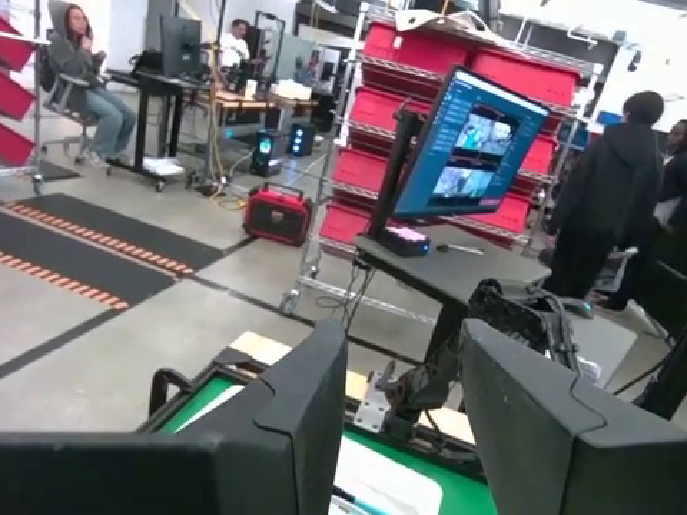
Input: please estimate depth for pixel column 135, row 371
Output: Around 2.12 meters
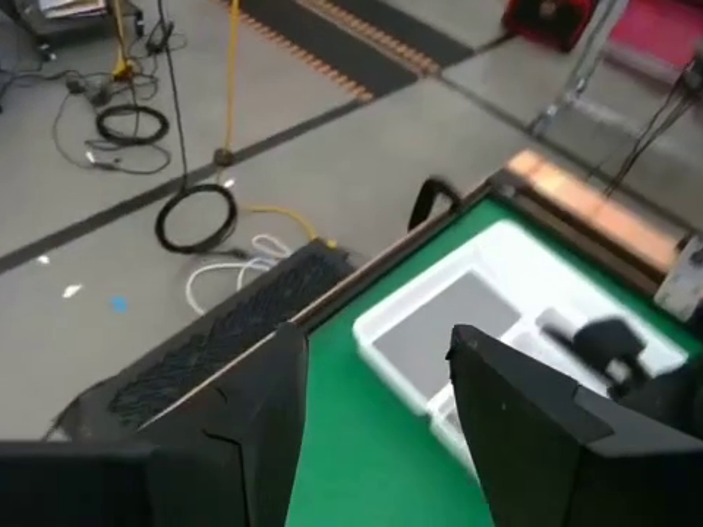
Input: please estimate depth for pixel column 533, row 422
Output: Around 0.07 meters
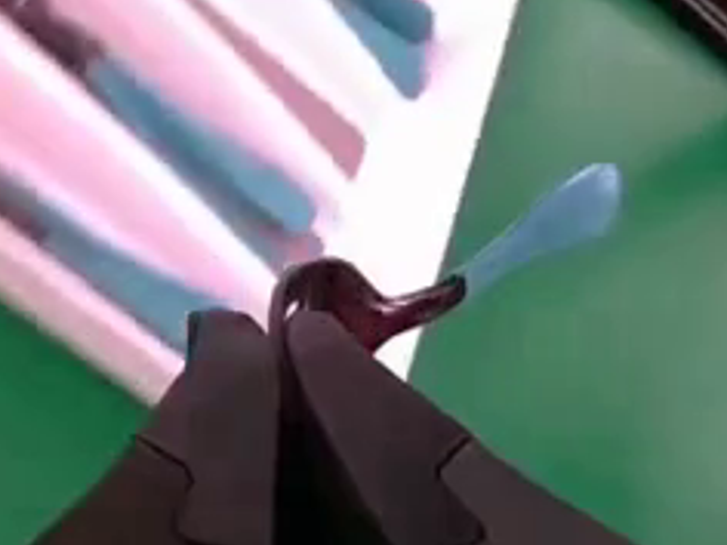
Input: please estimate depth for pixel column 654, row 346
Output: Around 0.50 meters
